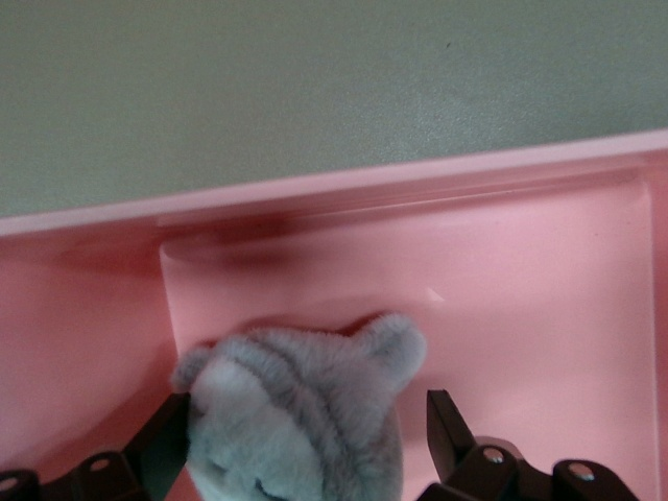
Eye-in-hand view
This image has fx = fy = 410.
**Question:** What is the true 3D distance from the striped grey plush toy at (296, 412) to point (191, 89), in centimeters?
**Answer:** about 14.1 cm

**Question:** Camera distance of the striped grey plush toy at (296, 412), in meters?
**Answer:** about 0.148 m

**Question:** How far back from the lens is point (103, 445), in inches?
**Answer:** about 5.6 in

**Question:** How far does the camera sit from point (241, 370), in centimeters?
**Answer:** about 15.1 cm

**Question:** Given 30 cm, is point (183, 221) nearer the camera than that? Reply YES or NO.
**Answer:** YES

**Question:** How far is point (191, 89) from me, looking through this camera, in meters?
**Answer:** about 0.175 m

